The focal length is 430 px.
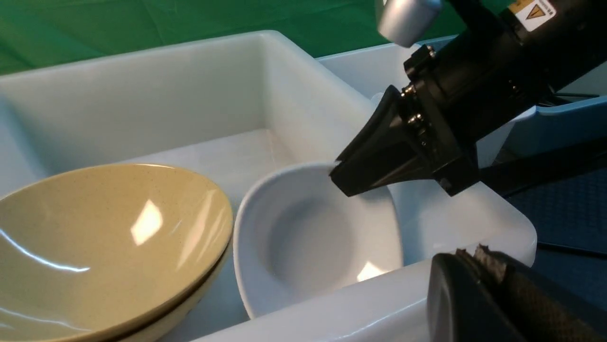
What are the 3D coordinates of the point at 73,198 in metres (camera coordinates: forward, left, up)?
(0.440, 0.236, -0.023)

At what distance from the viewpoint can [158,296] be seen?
1.264ft

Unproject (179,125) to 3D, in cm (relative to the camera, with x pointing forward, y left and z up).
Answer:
(64.7, 18.9, 7.7)

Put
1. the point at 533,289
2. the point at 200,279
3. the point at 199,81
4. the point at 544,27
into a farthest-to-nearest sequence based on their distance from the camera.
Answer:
1. the point at 199,81
2. the point at 200,279
3. the point at 544,27
4. the point at 533,289

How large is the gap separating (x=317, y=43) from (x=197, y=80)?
7.90 inches

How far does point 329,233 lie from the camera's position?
336 millimetres

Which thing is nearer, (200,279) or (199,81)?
(200,279)

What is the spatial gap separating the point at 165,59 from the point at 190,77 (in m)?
0.042

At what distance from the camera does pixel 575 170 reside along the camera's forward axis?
55.1cm

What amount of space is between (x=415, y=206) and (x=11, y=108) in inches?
20.18

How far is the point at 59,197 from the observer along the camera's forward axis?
1.431 feet

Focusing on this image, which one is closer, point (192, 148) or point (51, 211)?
point (51, 211)

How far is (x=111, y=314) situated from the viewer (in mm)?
375

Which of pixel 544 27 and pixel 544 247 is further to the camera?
pixel 544 247

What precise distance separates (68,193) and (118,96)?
0.198 m

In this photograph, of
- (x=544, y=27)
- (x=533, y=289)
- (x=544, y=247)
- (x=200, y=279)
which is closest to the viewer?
(x=533, y=289)

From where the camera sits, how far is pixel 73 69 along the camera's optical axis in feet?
1.816

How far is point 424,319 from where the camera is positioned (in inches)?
8.83

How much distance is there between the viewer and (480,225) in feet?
0.947

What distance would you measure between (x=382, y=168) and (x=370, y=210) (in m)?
0.047

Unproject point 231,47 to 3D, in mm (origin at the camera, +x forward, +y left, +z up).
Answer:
(613, 106, 184)

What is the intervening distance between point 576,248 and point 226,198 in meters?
0.358

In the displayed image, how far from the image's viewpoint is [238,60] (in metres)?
0.626
